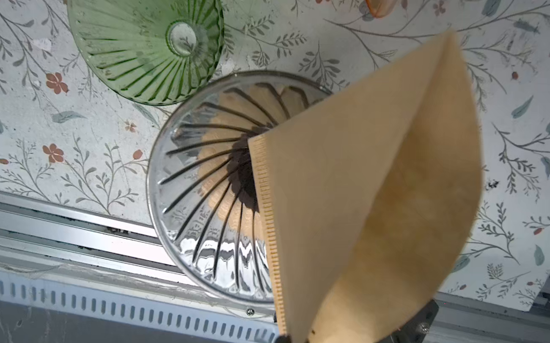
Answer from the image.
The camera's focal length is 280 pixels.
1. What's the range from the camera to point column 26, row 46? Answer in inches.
Estimated at 10.7 in.
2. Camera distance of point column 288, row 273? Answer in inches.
Estimated at 3.6 in.
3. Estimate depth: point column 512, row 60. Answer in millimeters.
Around 269 mm.
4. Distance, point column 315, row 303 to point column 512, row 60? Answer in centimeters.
The distance is about 32.3 cm.
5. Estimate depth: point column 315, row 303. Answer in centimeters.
Estimated at 7.5 cm.
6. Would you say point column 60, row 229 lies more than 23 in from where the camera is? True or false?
false
